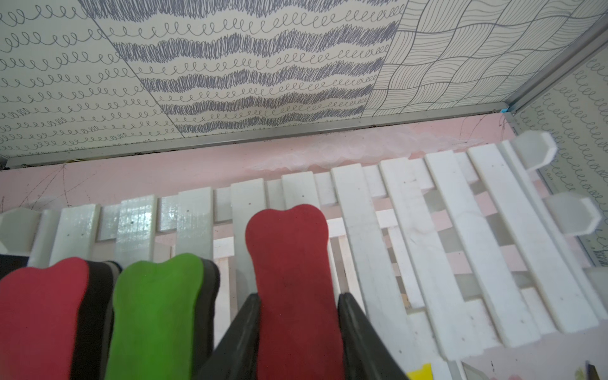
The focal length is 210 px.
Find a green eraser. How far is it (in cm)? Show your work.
Pixel: (157, 306)
Opposite edges: (112, 313), (213, 323)
Size in pixels = √((213 - 112)² + (323 - 313)²) = 101 px
Physical size ≈ 3.9 cm
Distance from the camera = focal length · physical size / size in pixels = 210 · 3.9 / 101 = 8.1 cm
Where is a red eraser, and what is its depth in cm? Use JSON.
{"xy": [288, 250], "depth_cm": 9.2}
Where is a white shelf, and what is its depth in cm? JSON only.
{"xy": [410, 214], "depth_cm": 12.3}
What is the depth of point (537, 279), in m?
0.112
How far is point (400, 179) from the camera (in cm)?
13.1
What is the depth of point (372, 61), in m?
0.376
